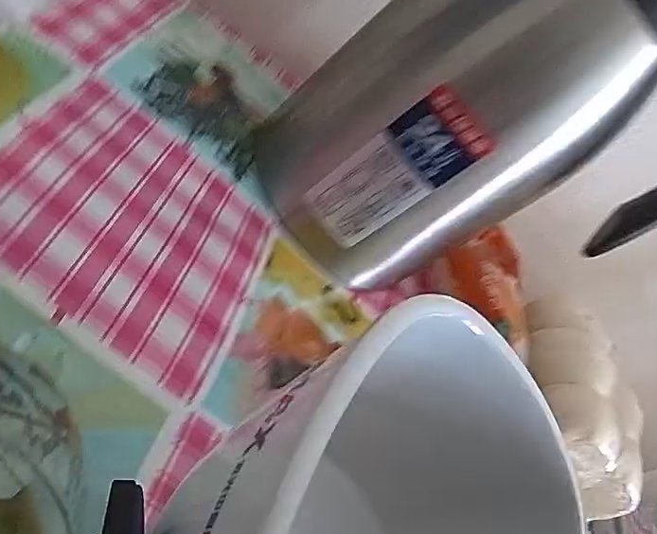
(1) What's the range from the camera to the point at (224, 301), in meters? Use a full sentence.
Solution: Along the camera's viewing axis, the point at (224, 301) is 0.252 meters out.
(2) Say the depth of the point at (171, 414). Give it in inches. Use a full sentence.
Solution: Along the camera's viewing axis, the point at (171, 414) is 8.1 inches out.
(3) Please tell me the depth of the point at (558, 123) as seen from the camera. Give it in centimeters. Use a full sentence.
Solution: The distance from the camera to the point at (558, 123) is 25.0 centimeters.
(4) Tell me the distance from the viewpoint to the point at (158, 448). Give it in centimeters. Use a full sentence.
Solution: The distance between the lens and the point at (158, 448) is 19.6 centimeters.
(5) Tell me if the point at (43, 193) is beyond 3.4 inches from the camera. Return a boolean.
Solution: true
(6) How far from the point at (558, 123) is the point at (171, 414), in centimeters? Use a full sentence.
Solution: The real-world distance between the point at (171, 414) and the point at (558, 123) is approximately 21.1 centimeters.
